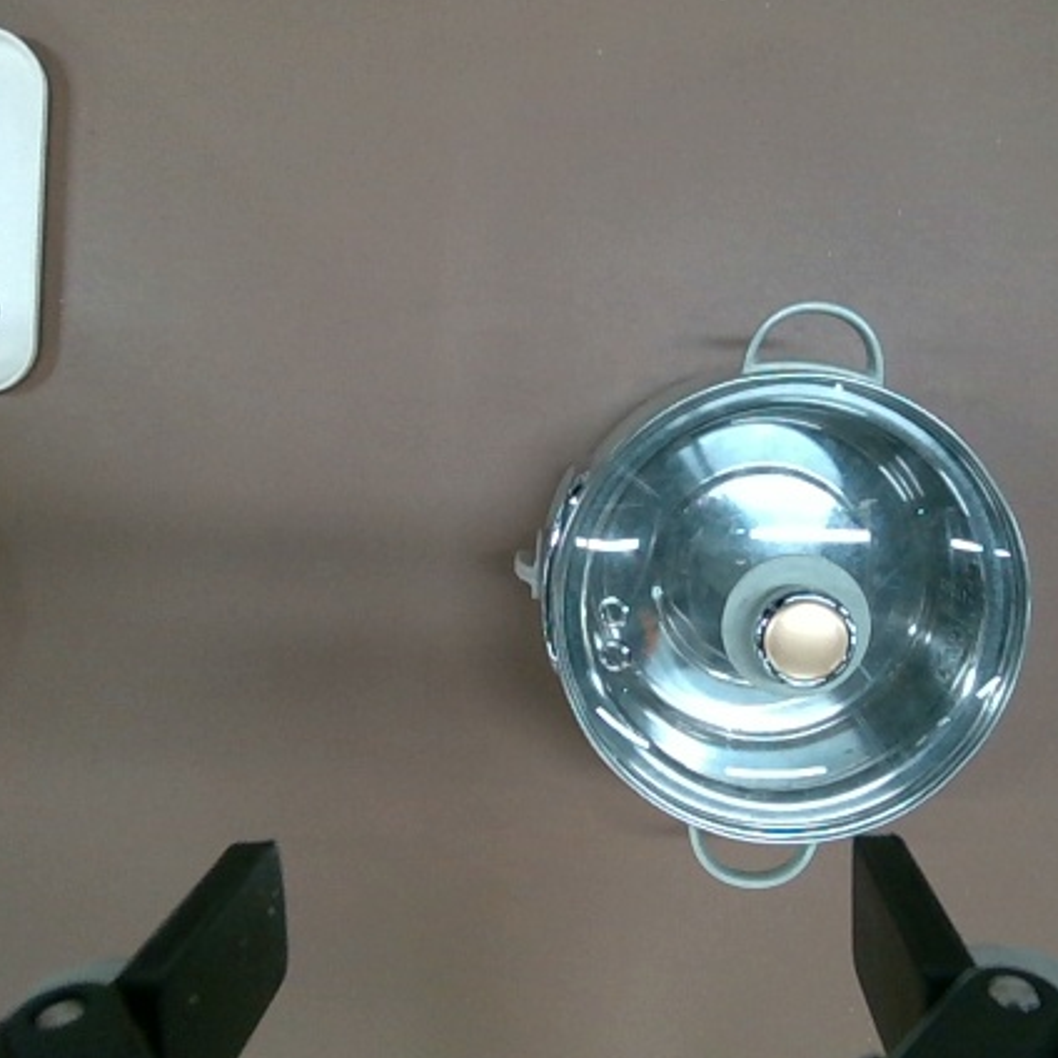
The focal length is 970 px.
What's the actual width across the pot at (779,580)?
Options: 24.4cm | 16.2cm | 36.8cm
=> 24.4cm
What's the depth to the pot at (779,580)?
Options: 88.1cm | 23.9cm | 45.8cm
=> 45.8cm
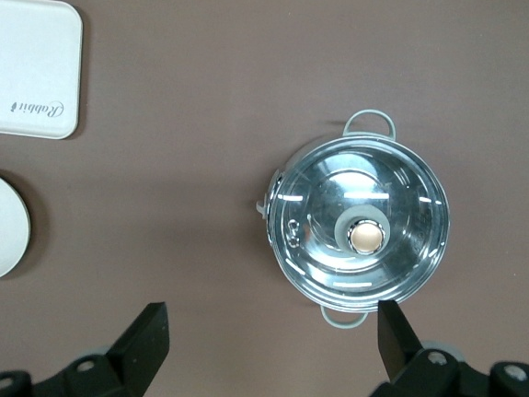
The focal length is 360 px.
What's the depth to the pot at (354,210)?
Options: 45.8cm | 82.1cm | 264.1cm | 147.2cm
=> 45.8cm
